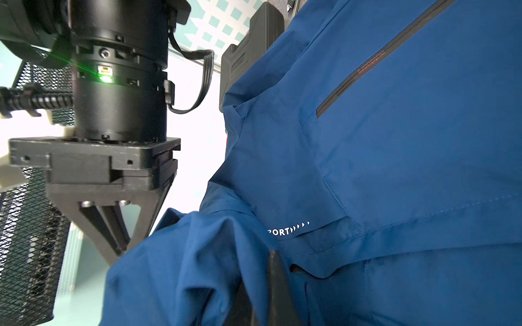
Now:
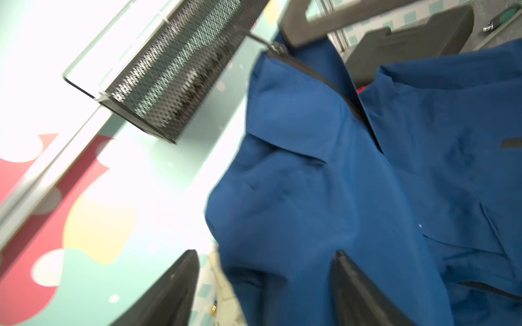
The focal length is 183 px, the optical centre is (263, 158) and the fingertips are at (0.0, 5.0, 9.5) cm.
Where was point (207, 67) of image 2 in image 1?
[47, 221]
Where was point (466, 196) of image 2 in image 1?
[316, 174]
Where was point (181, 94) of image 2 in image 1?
[30, 269]
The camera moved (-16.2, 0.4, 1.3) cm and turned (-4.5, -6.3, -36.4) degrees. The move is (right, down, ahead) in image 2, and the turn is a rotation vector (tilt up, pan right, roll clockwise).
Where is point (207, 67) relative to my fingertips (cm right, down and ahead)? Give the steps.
Match in image 1: (47, 221)
Lens distortion: small
Corrected for the turn = (47, 221) rotated by (4.5, 6.3, 36.4) degrees = (97, 82)
Disparity in x = 97 - 207 = -110 px
Pixels from centre = 97 - 263 = -166 px
Depth = (focal length · move right - pixels from centre · move ahead) / disparity = (183 · (-16.2) - (-166) · 1.3) / (-110) = (-2964.6 - (-215.8)) / (-110) = -2748.8 / (-110) = 25.0 cm
Right of the camera ≈ -7.7 cm
Down from the camera ≈ -11.6 cm
Offset = (right, down, depth) - fingertips = (-7.7, -11.6, 25.0) - (0.0, 5.0, 9.5) = (-7.7, -16.6, 15.5) cm
If I closed now, would that point be between the fingertips? no
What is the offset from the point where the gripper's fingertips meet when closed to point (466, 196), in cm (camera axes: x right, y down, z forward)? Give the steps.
Match in image 1: (316, 174)
Lens distortion: small
Corrected for the turn = (316, 174) rotated by (4.5, 6.3, 36.4) degrees = (320, 196)
Disparity in x = 320 - 466 = -146 px
Pixels from centre = 320 - 263 = 57 px
Depth = (focal length · move right - pixels from centre · move ahead) / disparity = (183 · (-16.2) - 57 · 1.3) / (-146) = (-2964.6 - 74.1) / (-146) = -3038.7 / (-146) = 20.8 cm
Right of the camera ≈ 23.3 cm
Down from the camera ≈ 4.1 cm
Offset = (right, down, depth) - fingertips = (23.3, 4.1, 20.8) - (0.0, 5.0, 9.5) = (23.3, -0.9, 11.3) cm
If I closed now, would that point be between the fingertips? no
